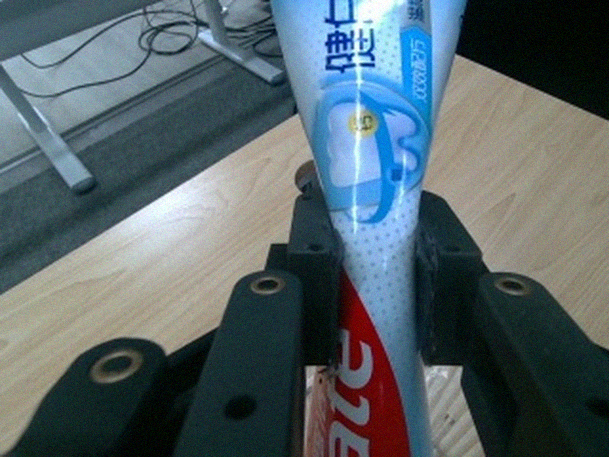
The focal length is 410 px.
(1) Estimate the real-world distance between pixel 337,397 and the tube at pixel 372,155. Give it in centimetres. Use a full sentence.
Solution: From pixel 337,397 to the tube at pixel 372,155 it is 5.2 cm.
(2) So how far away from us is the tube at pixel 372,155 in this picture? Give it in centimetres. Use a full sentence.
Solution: The z-distance from the camera to the tube at pixel 372,155 is 8.7 cm.
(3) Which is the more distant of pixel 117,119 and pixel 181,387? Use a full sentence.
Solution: Of pixel 117,119 and pixel 181,387, the camera is farther from pixel 117,119.
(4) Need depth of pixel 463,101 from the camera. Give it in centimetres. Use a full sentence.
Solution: Looking through the camera, pixel 463,101 is about 41.1 cm away.
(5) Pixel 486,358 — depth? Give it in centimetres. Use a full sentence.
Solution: Measured from the camera, pixel 486,358 is 7.1 cm away.
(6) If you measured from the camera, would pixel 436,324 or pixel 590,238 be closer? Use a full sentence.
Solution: In this photo, of pixel 436,324 and pixel 590,238, the one closer to the camera is pixel 436,324.
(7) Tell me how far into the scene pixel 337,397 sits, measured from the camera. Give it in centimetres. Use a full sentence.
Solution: Along the camera's viewing axis, pixel 337,397 is 8.7 cm out.
